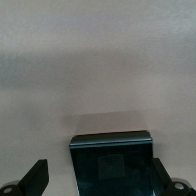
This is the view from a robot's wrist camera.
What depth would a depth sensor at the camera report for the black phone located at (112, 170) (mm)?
The camera sees the black phone located at (112, 170) at a depth of 151 mm.
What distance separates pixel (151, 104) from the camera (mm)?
Pixel (151, 104) is at a depth of 147 mm.
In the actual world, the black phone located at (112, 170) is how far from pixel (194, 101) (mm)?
The black phone located at (112, 170) and pixel (194, 101) sit about 93 mm from each other.
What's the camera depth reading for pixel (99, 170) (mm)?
Judging by eye, pixel (99, 170) is 151 mm from the camera.
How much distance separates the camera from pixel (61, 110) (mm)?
In this image, the depth of pixel (61, 110) is roughly 157 mm.
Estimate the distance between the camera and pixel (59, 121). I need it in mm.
The estimated depth of pixel (59, 121) from the camera is 160 mm.
